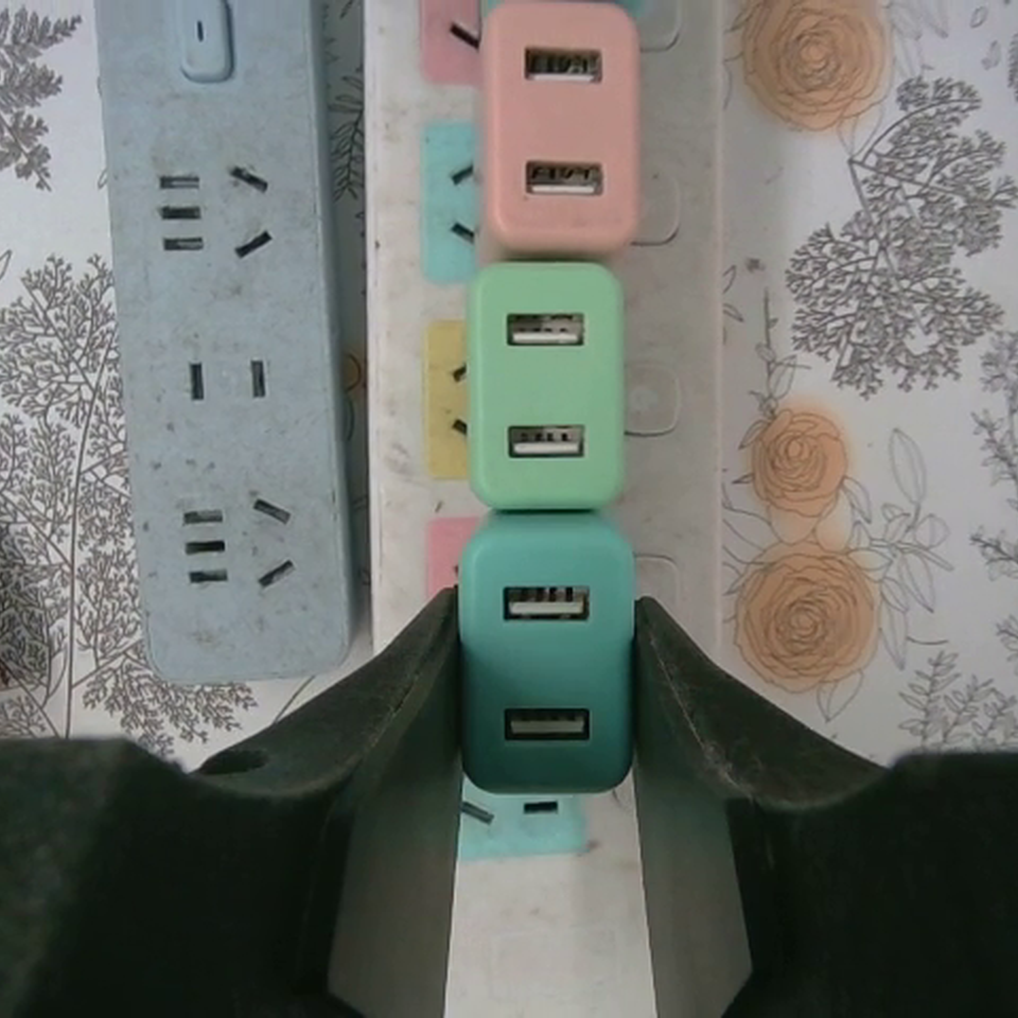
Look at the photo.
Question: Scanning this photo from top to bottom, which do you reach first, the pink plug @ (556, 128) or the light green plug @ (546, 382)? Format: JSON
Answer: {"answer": "the pink plug"}

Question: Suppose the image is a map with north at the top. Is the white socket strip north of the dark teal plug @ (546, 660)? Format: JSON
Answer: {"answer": "yes"}

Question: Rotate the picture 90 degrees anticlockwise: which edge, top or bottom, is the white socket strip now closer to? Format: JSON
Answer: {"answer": "top"}

